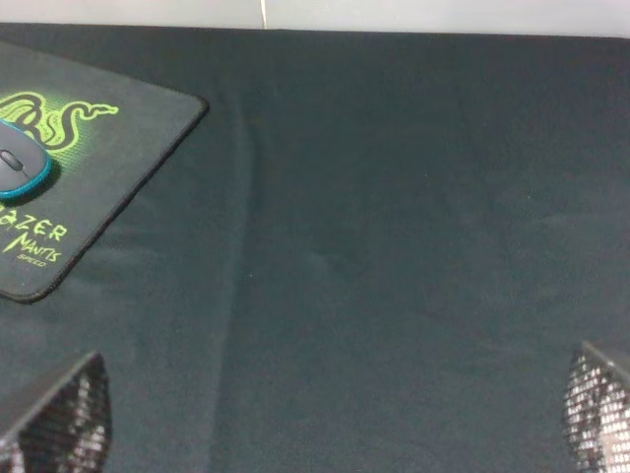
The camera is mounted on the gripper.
Q: By how much, and which way, is the mouse @ (x=21, y=168) off to the side of the gripper? Round it.
A: I need to move sideways to line up with the mouse @ (x=21, y=168), and the move is 9 in to the left.
Q: Quick one: depth of the mouse @ (x=21, y=168)? Round it.
A: The mouse @ (x=21, y=168) is at a depth of 19 in.
